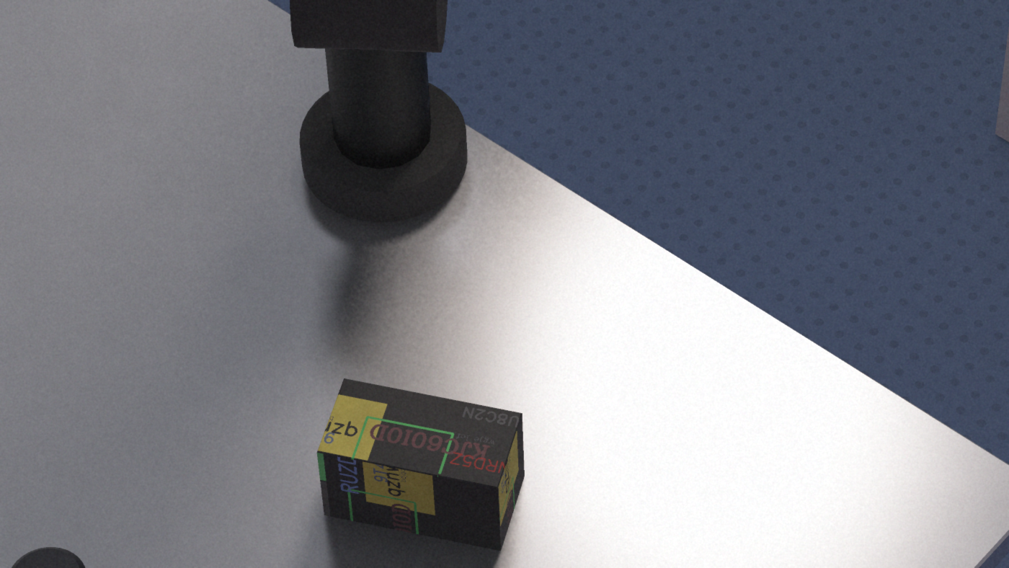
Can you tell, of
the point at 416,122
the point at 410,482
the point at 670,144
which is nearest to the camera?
the point at 410,482

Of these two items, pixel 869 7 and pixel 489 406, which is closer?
pixel 489 406

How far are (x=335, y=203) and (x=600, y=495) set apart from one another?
0.330 m

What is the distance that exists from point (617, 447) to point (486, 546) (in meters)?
0.128

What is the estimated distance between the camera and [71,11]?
2760 mm

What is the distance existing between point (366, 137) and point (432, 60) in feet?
4.572

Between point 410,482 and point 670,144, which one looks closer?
point 410,482

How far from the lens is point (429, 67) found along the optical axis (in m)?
3.953

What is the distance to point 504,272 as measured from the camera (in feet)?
8.462

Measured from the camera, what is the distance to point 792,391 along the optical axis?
2502 mm

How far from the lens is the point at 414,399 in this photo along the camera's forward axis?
7.905 feet

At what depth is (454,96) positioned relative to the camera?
3.924 m

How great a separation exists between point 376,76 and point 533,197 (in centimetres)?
17.9

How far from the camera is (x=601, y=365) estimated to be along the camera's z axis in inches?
99.26

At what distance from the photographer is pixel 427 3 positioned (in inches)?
96.43

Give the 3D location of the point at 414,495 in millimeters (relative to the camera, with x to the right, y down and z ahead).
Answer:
(-63, 147, 2394)

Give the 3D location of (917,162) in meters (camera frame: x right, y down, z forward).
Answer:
(0.462, -0.136, 3.843)

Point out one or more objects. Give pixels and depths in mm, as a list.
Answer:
- box (421, 463): 2375 mm
